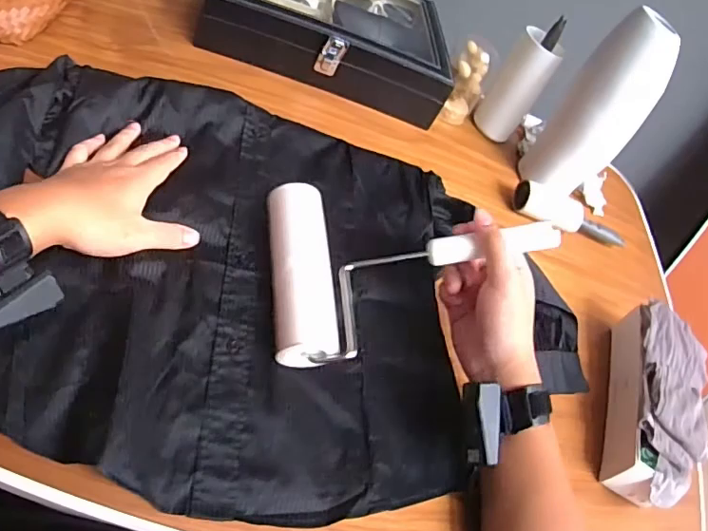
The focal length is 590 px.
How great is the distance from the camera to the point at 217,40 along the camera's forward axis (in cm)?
66.9

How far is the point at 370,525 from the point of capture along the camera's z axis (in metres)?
0.434

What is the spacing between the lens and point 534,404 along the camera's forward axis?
0.459 metres

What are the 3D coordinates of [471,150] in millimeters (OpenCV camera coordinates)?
(171, -154, 800)

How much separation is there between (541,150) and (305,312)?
468 mm

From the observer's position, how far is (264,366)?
1.551 feet

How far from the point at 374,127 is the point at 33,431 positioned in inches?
20.38

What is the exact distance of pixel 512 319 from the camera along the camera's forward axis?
0.478 metres

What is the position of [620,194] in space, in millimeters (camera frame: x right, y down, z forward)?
(475, -110, 937)

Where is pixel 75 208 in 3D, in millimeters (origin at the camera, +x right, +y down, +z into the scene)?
(-207, -42, 399)

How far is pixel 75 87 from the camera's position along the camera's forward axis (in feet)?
1.681

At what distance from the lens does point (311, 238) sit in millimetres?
513

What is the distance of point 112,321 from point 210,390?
94mm

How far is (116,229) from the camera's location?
42.5 centimetres

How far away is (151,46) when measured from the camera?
0.630m
